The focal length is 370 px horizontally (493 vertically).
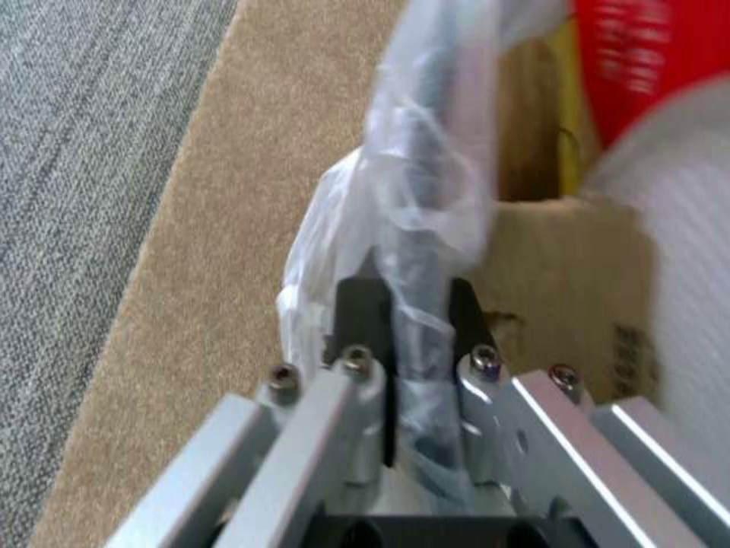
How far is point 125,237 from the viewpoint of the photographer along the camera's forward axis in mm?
333

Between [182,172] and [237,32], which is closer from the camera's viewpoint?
[182,172]

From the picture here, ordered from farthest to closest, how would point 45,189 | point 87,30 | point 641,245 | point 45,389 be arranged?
1. point 87,30
2. point 45,189
3. point 45,389
4. point 641,245

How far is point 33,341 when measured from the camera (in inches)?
11.58

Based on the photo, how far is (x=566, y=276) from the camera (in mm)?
149

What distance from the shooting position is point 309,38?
0.43 m

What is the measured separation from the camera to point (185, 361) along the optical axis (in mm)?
312

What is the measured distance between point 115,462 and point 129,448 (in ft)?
0.04

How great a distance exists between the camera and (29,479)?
27.0cm

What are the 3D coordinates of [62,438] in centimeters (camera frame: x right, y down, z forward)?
(-23.2, 9.4, 28.1)

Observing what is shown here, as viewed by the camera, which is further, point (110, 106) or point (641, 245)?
point (110, 106)

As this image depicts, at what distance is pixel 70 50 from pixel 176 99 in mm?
109

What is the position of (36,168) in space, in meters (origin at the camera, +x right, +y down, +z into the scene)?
(-0.299, -0.072, 0.333)

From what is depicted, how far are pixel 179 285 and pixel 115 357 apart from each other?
0.213ft

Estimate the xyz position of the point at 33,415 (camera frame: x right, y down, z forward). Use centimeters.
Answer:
(-25.4, 8.1, 28.1)

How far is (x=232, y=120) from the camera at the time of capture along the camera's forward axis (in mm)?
384

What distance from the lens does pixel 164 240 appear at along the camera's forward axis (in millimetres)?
336

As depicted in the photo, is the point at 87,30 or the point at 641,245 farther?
the point at 87,30

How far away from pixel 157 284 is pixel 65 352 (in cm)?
7.8

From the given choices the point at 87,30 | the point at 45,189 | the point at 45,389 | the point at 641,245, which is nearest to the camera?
the point at 641,245

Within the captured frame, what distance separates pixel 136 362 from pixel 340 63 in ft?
1.03

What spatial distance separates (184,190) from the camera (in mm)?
353

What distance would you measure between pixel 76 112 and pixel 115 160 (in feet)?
0.18
